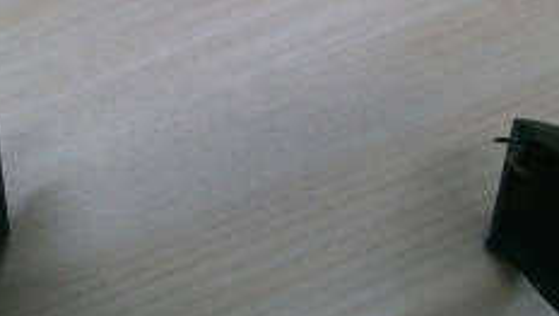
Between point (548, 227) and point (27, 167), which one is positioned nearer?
point (548, 227)

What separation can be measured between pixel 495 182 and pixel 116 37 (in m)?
0.090

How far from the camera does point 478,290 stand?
11.1cm

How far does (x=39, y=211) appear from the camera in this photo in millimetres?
103

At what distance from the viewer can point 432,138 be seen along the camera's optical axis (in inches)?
4.70

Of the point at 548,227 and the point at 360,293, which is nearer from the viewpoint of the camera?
the point at 548,227

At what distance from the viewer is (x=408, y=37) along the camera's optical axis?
5.02 inches

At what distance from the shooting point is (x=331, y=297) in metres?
0.106

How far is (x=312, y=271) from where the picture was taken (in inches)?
4.23

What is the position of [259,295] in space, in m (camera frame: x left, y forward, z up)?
(0.004, 0.104, -0.026)

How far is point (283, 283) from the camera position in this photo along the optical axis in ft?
0.347

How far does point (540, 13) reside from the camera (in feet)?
0.442

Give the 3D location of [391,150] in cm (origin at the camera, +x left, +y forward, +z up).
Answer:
(-2.3, 11.7, 0.2)

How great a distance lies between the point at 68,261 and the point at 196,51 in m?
0.054

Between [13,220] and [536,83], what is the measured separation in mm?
119

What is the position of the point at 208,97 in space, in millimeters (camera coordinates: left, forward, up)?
(16, 116, 13)

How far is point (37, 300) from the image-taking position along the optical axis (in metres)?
0.098

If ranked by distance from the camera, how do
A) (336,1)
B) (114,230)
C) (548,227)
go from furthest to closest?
(336,1) → (114,230) → (548,227)

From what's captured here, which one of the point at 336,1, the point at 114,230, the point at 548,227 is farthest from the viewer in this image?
the point at 336,1
